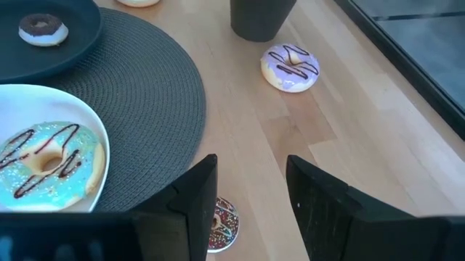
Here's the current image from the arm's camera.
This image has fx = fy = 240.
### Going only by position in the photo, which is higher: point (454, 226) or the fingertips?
the fingertips

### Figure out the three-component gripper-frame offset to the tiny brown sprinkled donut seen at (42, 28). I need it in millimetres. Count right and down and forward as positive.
[-248, -73, 222]

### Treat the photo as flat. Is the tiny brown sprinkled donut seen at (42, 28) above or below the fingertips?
above

